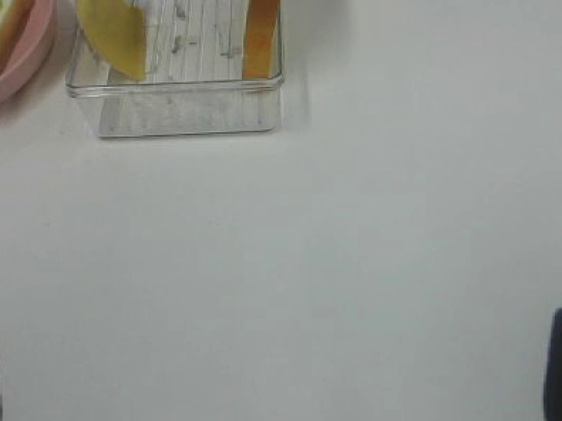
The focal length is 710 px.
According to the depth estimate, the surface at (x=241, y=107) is 44.1 centimeters from the camera.
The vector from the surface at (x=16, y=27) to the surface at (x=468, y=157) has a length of 33.5 centimeters.
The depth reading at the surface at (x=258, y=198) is 42.6 centimeters.
